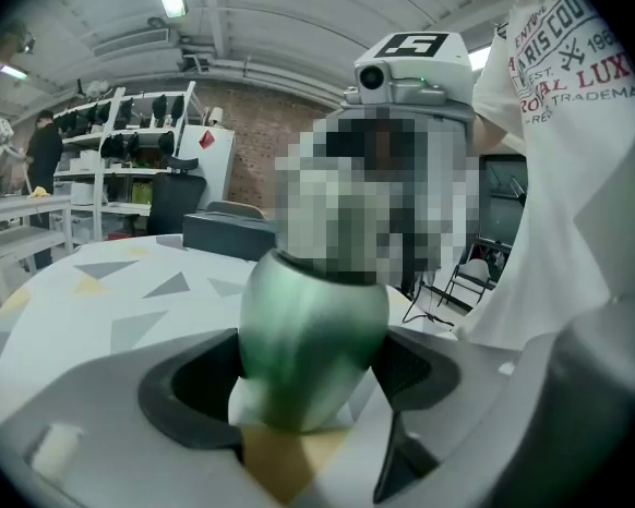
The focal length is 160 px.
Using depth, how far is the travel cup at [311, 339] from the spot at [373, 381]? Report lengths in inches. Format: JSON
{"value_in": 3.8}
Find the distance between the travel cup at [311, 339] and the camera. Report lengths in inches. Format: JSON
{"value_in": 2.9}
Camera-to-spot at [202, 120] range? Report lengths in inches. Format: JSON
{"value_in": 56.4}
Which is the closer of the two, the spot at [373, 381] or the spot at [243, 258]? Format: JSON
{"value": "spot at [373, 381]"}
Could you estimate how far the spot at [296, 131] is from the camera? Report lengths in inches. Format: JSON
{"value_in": 79.1}
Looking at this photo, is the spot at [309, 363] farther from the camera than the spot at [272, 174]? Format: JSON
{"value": false}
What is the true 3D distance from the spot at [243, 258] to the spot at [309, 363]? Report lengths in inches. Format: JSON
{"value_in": 11.2}
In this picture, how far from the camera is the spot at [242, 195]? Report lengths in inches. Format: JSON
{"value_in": 80.8}
